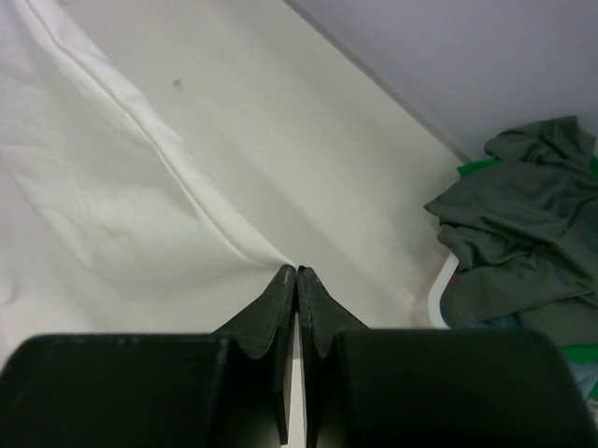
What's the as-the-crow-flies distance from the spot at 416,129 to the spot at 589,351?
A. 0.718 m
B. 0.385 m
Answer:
B
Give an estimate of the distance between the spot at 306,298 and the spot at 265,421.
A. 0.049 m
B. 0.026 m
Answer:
A
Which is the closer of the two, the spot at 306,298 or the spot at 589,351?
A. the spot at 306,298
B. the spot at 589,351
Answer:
A
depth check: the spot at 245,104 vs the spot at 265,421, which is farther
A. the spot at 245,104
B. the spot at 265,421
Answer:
A
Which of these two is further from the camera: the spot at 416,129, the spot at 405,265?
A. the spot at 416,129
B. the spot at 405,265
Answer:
A
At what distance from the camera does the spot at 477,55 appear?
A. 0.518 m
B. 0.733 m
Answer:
A
